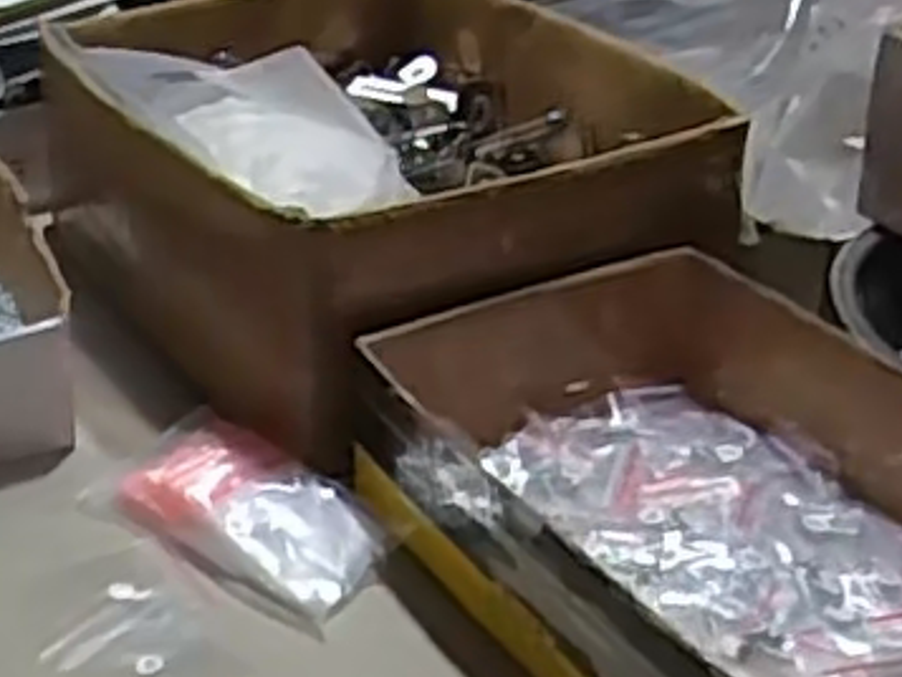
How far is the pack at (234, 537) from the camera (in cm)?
57.1
